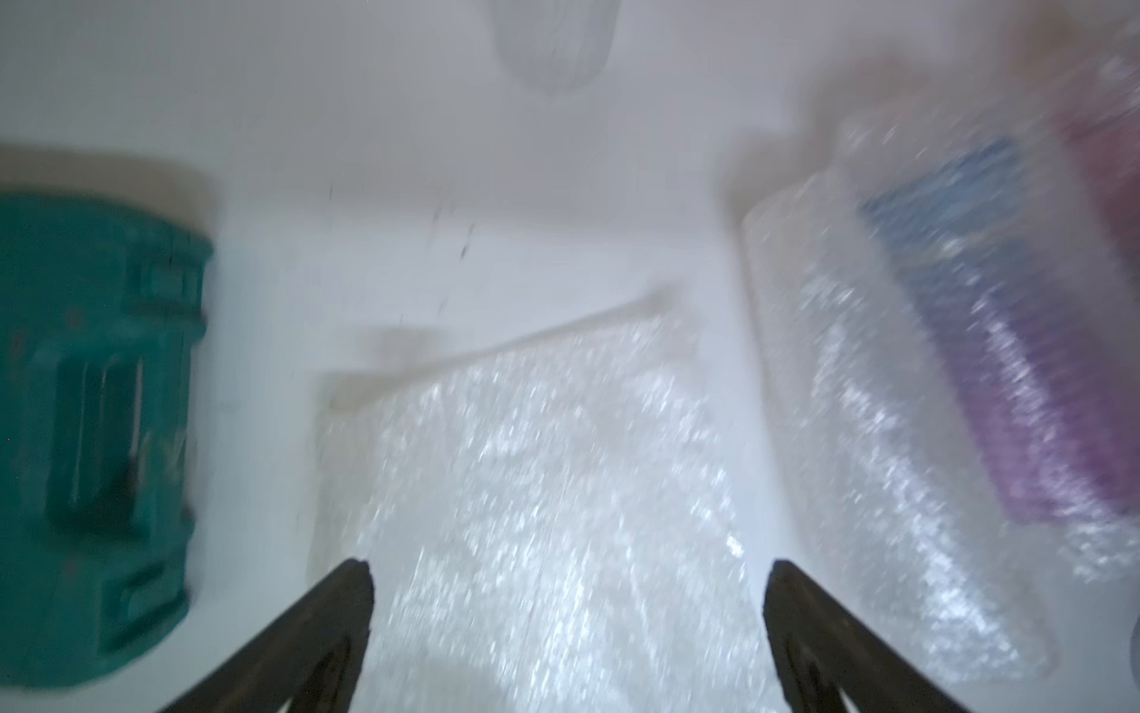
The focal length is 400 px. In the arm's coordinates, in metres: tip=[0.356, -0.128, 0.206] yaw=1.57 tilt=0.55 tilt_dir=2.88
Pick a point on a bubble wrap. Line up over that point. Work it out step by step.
Bubble wrap: pixel (524, 488)
Where the gripper would land: (526, 447)
Error right in the image ≈ -0.001 m
Error up in the image ≈ -0.027 m
Image right, in the arm's axes = (cos(yaw), sin(yaw)) = (cos(1.57), sin(1.57)) = (0.001, 1.000)
Image up, in the arm's axes = (-sin(yaw), cos(yaw)) = (-1.000, 0.001)
Move = error right * image right + error up * image up = -0.001 * (0.001, 1.000) + (-0.027) * (-1.000, 0.001) = (0.027, -0.001) m
Target = tip + move = (0.356, -0.128) + (0.027, -0.001) = (0.383, -0.129) m
Distance to move = sqrt(0.027^2 + (-0.001)^2) = 0.027 m
Lined up before the move (within 0.02 m)? 0.027 >= 0.02, so no
